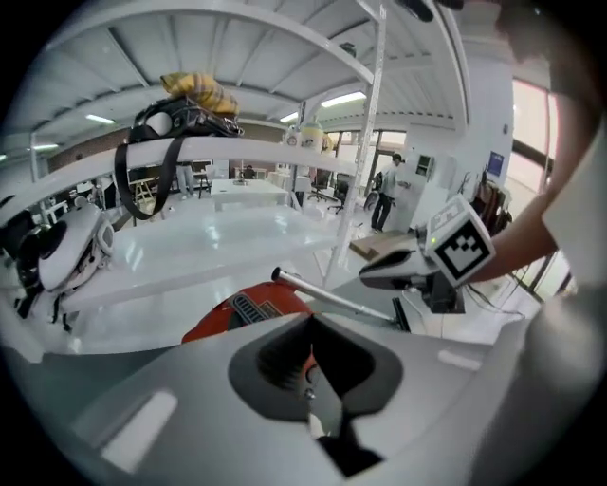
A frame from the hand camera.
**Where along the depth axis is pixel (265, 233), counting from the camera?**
about 0.689 metres

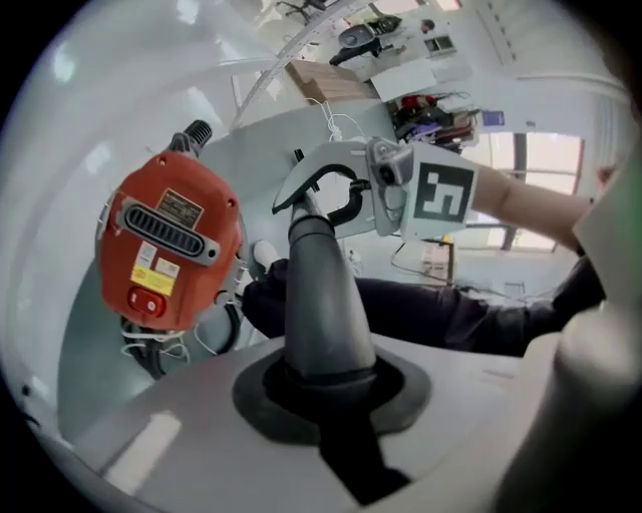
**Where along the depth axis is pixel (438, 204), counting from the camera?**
about 0.112 metres

